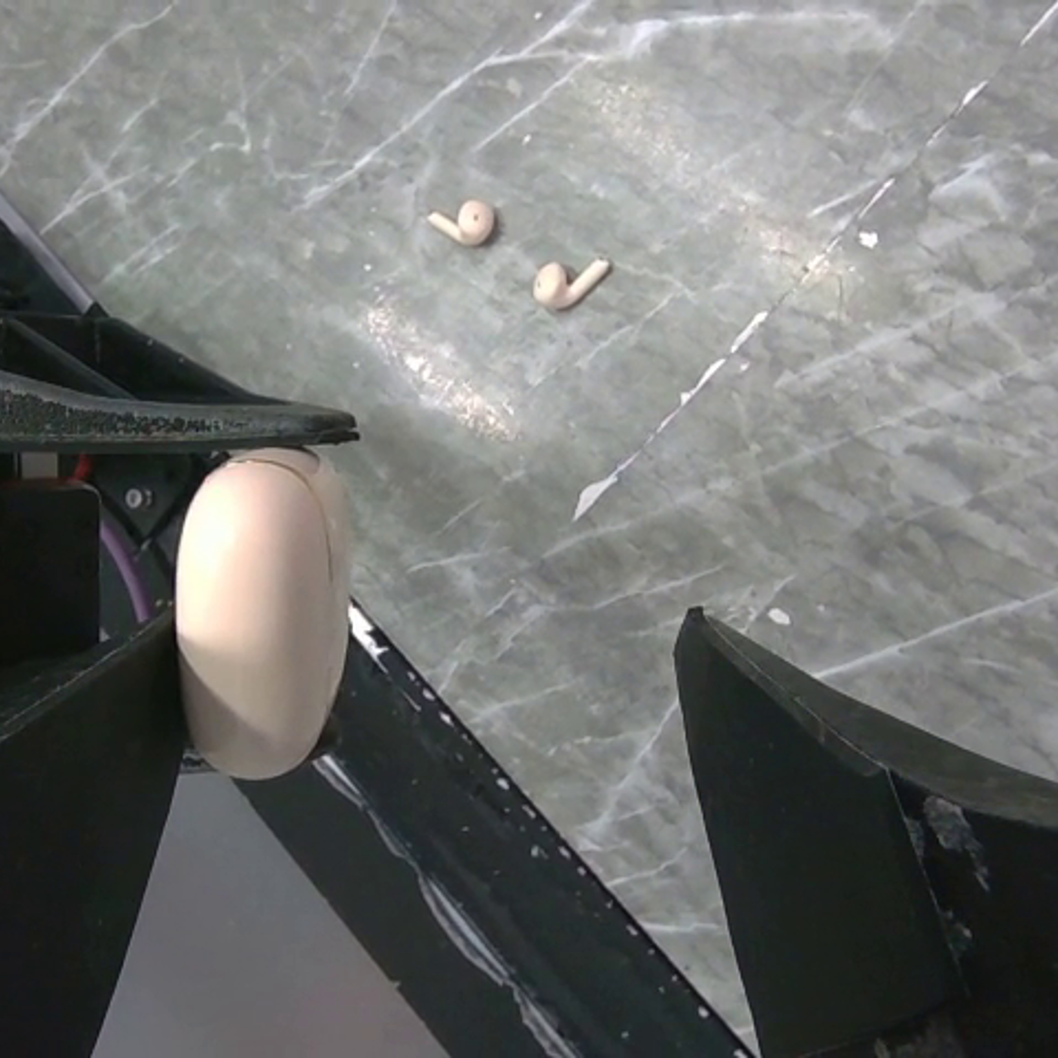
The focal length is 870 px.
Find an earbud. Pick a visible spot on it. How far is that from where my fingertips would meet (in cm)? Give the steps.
Where the fingertips would meet: at (434, 632), depth ≈ 14.9 cm
Earbud: at (554, 292), depth ≈ 35.0 cm
Ahead = object depth - fingertip depth = 35.0 - 14.9 = 20.1 cm
Right of the fingertips ≈ 4.1 cm
Down from the fingertips ≈ -11.2 cm
Straight-line distance = √(ahead² + right² + down²) = √(20.1² + 4.1² + (-11.2)²) = 23.4 cm
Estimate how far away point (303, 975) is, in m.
0.432
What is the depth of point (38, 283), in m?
0.472
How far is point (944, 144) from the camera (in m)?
0.301
